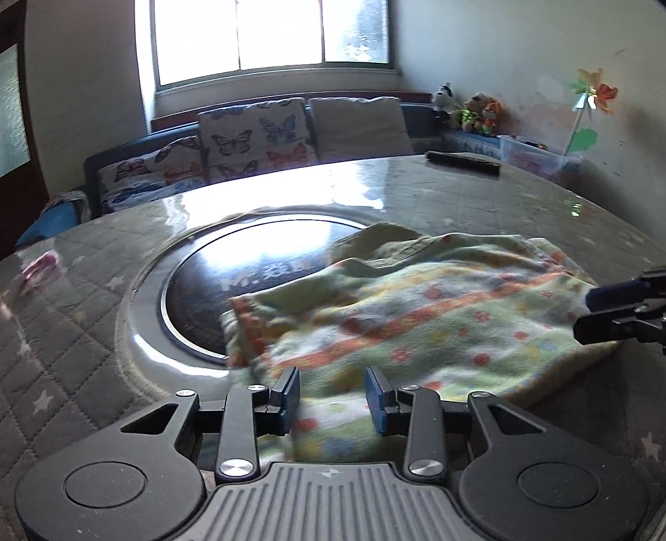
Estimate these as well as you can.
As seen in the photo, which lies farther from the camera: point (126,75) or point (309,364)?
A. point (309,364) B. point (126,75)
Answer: B. point (126,75)
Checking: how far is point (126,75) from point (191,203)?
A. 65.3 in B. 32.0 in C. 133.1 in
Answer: A. 65.3 in
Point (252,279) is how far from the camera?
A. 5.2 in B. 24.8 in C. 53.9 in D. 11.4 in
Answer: D. 11.4 in
